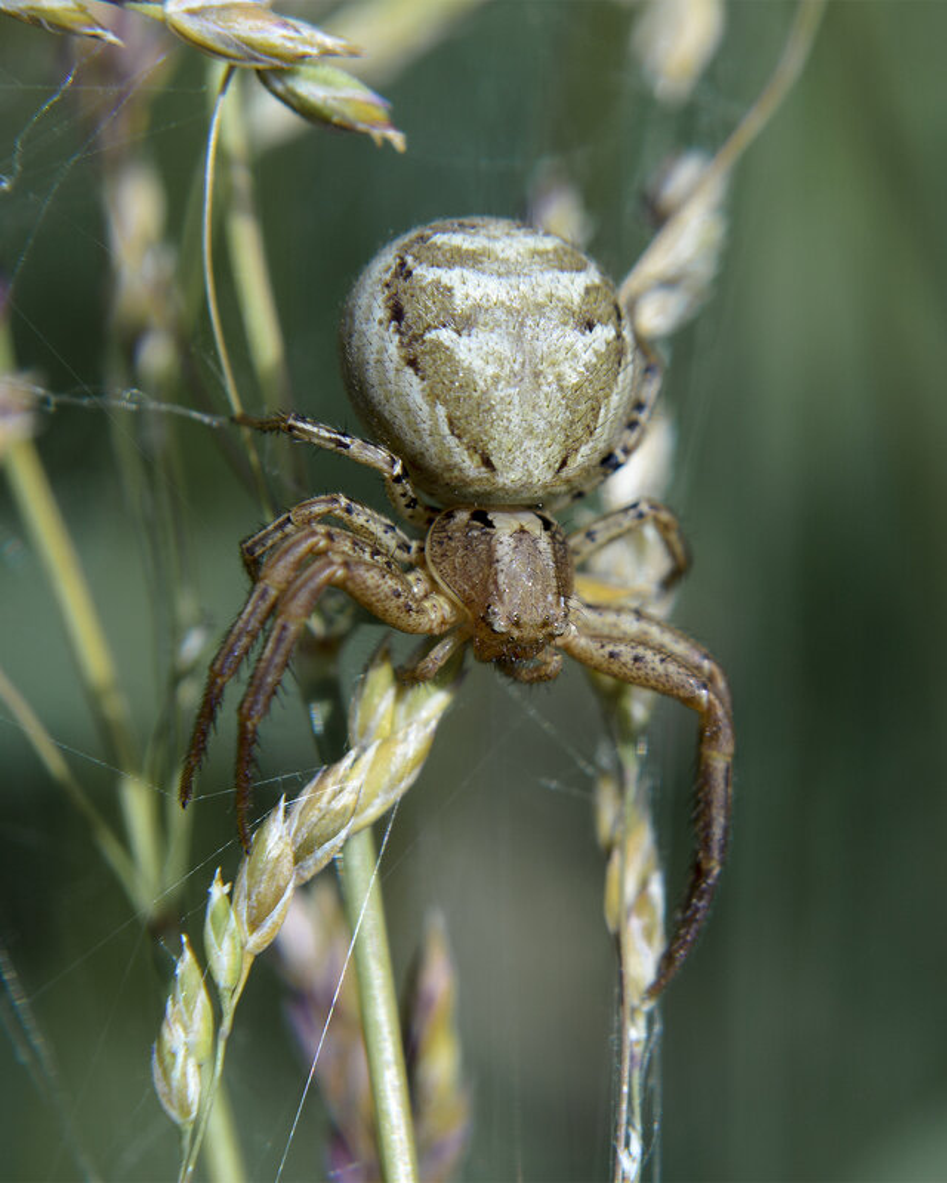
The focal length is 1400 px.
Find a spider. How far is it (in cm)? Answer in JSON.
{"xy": [494, 472], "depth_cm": 3.0}
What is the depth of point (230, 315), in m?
0.027
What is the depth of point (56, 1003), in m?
0.031
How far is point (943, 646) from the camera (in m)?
0.039
